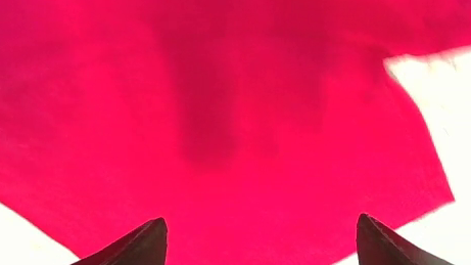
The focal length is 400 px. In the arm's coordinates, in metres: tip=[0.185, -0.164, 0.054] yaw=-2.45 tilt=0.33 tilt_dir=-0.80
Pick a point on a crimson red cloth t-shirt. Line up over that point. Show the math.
Crimson red cloth t-shirt: at (191, 79)
Where the gripper would land: (263, 164)
Offset right in the image ≈ -0.029 m
Offset up in the image ≈ 0.041 m
Image right, in the arm's axes = (cos(yaw), sin(yaw)) = (cos(-2.45), sin(-2.45)) = (-0.770, -0.638)
Image up, in the arm's axes = (-sin(yaw), cos(yaw)) = (0.638, -0.770)
Move = offset right × image right + offset up × image up = -0.029 × (-0.770, -0.638) + 0.041 × (0.638, -0.770) = (0.048, -0.013) m
New position = tip + move = (0.185, -0.164) + (0.048, -0.013) = (0.233, -0.177) m
Length of the move = √(0.048² + (-0.013)²) = 0.050 m
Already lined up (within 0.02 m)? 0.050 ≥ 0.02, so no
